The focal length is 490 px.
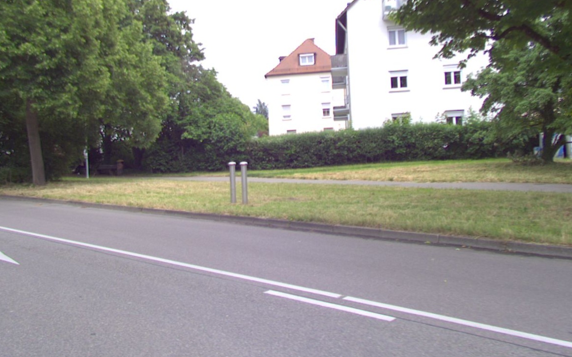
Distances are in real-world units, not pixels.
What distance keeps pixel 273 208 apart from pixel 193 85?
67.6 ft

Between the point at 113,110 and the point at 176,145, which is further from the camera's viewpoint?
the point at 176,145

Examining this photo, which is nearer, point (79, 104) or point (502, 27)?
point (502, 27)

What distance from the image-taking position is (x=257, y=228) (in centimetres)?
1007

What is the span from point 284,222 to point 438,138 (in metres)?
20.7

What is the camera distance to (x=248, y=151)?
2968 cm

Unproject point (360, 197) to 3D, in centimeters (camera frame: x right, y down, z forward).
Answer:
(209, 51, 1436)

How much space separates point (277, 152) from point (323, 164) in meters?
2.77

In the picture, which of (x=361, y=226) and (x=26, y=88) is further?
(x=26, y=88)

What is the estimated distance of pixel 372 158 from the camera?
2921 centimetres

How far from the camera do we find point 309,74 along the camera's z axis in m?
53.7

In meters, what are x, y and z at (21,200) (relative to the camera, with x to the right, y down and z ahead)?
(-9.65, 0.79, 17.45)

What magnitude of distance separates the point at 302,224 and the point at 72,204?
8986 millimetres

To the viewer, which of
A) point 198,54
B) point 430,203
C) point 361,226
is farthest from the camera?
point 198,54

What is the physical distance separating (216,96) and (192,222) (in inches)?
993

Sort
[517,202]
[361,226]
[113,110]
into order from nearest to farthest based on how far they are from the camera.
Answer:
1. [361,226]
2. [517,202]
3. [113,110]

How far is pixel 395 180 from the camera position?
21.8 m

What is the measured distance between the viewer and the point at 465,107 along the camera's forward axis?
31625 millimetres

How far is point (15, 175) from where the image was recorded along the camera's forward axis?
69.9ft

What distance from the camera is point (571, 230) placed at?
25.8 feet

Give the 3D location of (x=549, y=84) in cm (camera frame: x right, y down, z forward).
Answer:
(1173, -415, 2272)

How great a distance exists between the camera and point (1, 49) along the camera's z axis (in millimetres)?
15594

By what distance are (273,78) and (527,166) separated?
116ft
